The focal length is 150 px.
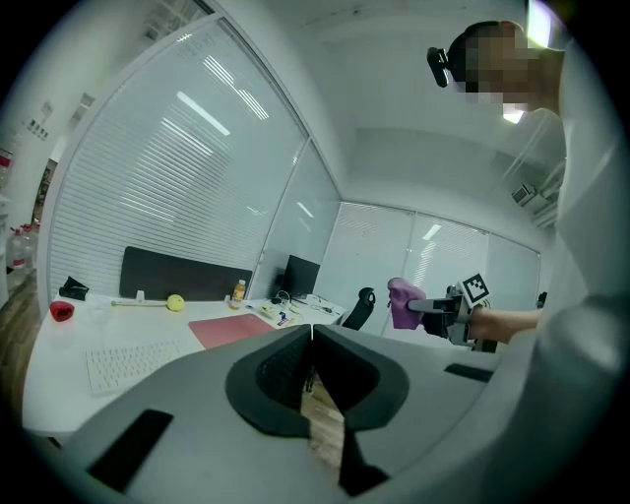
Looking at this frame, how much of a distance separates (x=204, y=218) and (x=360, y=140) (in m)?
2.940

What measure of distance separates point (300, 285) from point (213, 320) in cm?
90.5

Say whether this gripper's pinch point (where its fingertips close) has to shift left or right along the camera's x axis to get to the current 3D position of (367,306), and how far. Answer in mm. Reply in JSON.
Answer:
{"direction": "right", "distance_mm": 529}

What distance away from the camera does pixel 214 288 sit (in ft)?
2.574

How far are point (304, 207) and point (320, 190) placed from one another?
369mm

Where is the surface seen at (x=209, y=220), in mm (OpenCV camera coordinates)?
(-558, -179, 701)

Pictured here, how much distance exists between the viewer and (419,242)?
1.729 m

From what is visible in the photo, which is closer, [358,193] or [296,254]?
[296,254]

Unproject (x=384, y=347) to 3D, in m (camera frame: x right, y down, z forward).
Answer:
(0.039, 0.052, 0.068)

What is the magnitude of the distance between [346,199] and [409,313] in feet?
7.099

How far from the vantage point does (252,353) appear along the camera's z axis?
0.064 metres

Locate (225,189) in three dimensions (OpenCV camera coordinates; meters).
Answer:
(-0.491, -0.362, 0.738)

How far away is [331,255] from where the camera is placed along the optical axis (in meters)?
2.157

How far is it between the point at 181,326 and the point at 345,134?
2684mm

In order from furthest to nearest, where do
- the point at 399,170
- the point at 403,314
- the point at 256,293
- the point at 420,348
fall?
the point at 399,170 > the point at 256,293 > the point at 403,314 > the point at 420,348

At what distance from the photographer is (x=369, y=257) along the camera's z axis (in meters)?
1.952

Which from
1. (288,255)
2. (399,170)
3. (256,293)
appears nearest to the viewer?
(256,293)

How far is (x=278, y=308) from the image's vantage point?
40.24 inches

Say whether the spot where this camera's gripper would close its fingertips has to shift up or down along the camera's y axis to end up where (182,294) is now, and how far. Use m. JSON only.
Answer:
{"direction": "down", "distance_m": 0.166}

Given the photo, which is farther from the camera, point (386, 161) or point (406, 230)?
point (386, 161)

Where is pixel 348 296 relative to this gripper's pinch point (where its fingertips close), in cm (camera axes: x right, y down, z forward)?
(48.7, 54.3, 183.2)

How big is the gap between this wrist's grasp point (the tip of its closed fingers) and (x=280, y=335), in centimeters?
3.6

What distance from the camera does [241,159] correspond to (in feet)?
2.500

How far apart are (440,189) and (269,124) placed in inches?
92.69

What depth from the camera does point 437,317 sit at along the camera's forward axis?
0.276 m

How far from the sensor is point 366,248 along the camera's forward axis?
199.2cm
